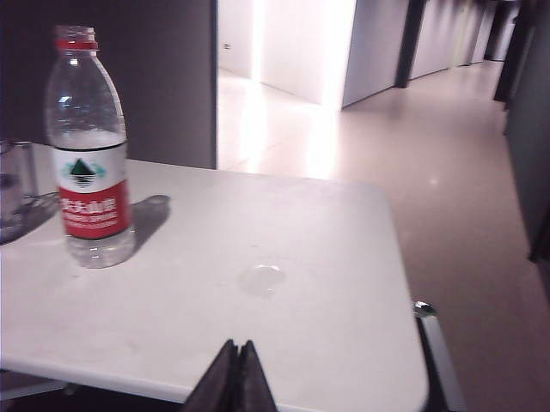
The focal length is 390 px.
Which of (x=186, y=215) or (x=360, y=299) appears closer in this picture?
(x=360, y=299)

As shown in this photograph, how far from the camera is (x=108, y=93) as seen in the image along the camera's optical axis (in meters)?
0.353

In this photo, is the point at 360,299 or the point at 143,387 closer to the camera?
the point at 143,387

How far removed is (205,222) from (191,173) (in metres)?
0.186

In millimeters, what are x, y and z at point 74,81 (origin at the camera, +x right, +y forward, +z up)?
(-174, 333, 104)

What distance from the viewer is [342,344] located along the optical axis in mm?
332

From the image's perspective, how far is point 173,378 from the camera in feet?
0.952

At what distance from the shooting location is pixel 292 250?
0.467 m

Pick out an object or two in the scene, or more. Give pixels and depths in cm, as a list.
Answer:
- bottle (88, 150): 34.9 cm

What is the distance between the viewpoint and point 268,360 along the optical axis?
1.020 feet

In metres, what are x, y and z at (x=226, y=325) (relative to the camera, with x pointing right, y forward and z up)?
(-0.047, 0.343, -0.106)

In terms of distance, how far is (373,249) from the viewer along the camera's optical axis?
1.582ft

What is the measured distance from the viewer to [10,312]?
0.341 meters

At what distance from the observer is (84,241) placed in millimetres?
382

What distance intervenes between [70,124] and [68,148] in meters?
0.020

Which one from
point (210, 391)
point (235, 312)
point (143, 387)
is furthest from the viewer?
point (235, 312)

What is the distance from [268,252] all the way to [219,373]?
1.210ft

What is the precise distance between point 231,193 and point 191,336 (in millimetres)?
307
